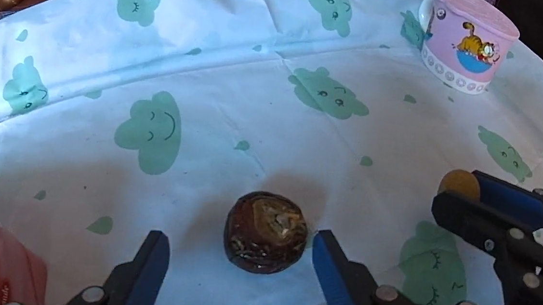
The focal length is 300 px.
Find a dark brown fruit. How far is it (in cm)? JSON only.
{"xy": [266, 231], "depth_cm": 11.6}
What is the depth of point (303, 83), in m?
0.212
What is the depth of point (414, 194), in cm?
15.0
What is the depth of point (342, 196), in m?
0.150
